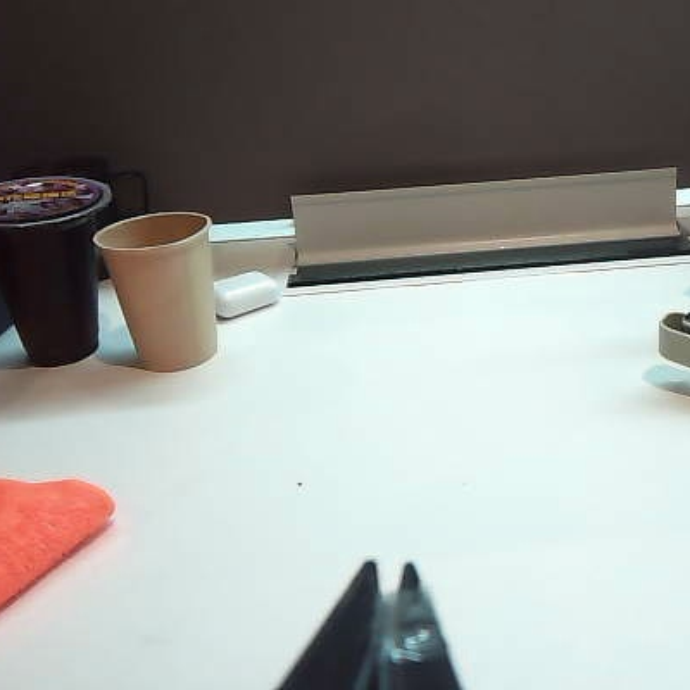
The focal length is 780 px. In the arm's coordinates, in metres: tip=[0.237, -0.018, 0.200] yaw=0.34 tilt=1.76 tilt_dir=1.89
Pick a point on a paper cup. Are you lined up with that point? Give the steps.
Paper cup: pixel (159, 288)
Spot straight below the gripper: below the image
Gap right in the image ≈ -0.193 m
Gap up in the image ≈ 0.396 m
Image right, in the arm's axes = (cos(yaw), sin(yaw)) = (cos(0.34), sin(0.34)) = (0.943, 0.333)
Image up, in the arm's axes = (-sin(yaw), cos(yaw)) = (-0.333, 0.943)
Move = gap right × image right + gap up × image up = -0.193 × (0.943, 0.333) + 0.396 × (-0.333, 0.943) = (-0.314, 0.309) m
Target = tip + move = (0.237, -0.018) + (-0.314, 0.309) = (-0.077, 0.291) m
Distance to move = √((-0.314)² + 0.309²) = 0.441 m
Lined up (within 0.02 m)? 0.441 ≥ 0.02, so no
